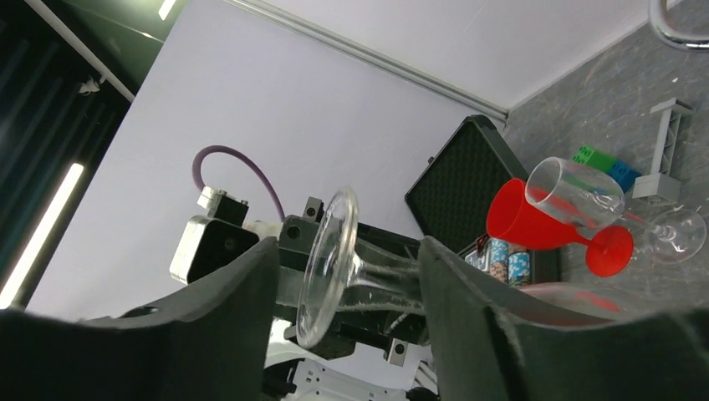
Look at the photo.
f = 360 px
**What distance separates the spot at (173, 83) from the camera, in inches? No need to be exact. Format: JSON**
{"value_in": 36}

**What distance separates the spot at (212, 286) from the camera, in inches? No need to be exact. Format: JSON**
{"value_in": 4}

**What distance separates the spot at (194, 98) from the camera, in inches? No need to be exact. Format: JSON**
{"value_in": 36}

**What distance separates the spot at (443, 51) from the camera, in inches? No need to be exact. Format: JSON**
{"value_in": 35}

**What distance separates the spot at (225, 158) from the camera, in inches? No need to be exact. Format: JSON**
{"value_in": 36}

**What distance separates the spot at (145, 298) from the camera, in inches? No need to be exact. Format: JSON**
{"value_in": 33}

